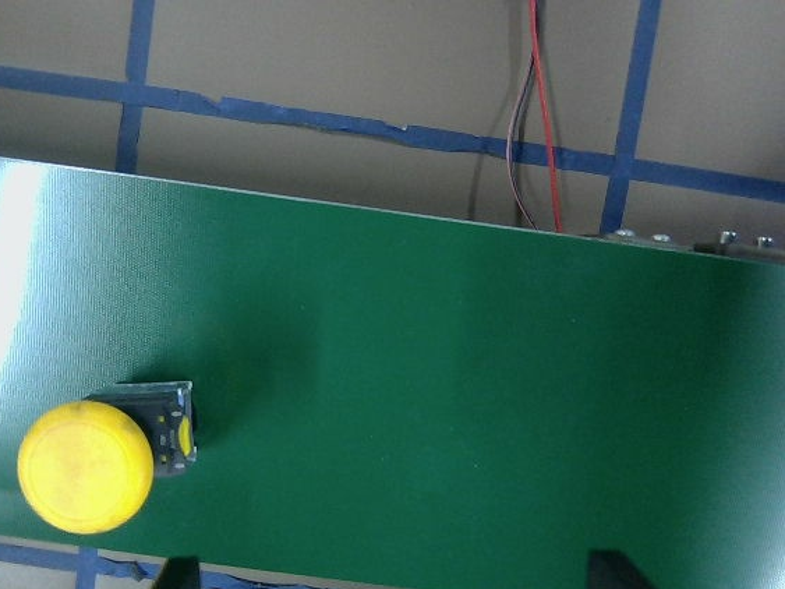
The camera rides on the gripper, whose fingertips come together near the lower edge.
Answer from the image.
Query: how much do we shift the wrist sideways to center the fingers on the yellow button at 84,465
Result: It comes to 0.09m to the left.
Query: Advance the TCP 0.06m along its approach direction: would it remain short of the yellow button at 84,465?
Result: no
